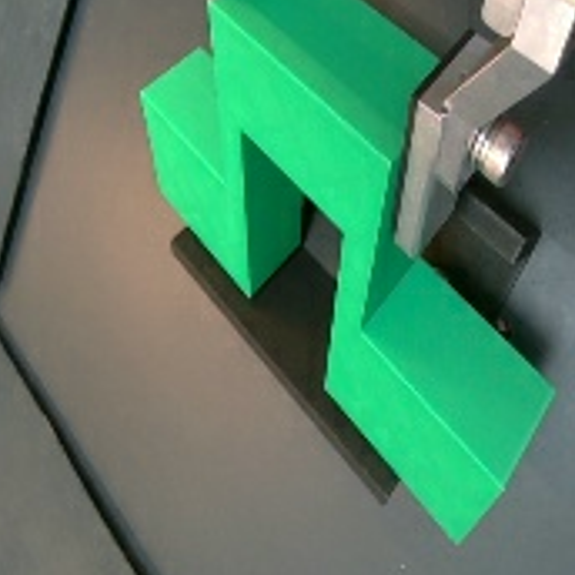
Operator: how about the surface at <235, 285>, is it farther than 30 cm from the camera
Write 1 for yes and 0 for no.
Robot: 0
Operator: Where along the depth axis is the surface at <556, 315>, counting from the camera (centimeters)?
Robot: Depth: 18.5 cm.
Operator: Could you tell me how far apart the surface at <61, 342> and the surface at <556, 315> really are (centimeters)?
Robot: Approximately 28.3 cm.
